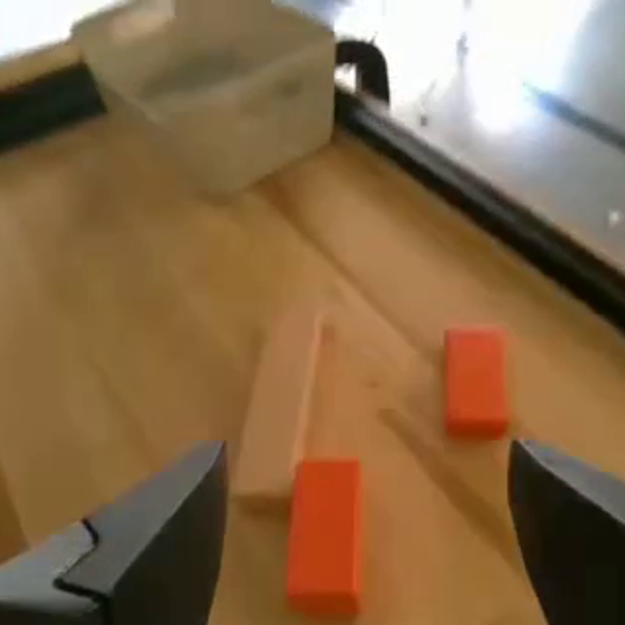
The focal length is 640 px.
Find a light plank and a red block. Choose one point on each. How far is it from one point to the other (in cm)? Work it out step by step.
Light plank: pixel (285, 401), depth ≈ 33.0 cm
Red block: pixel (323, 529), depth ≈ 26.7 cm
Offset across the image ≈ 5.2 cm
Depth offset = 33.0 - 26.7 = 6.3 cm
Distance = √(offset across the image² + depth offset²) = √(5.2² + 6.3²) = 8.2 cm
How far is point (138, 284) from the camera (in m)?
0.419
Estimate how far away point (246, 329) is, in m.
0.384
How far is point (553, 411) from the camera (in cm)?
32.8
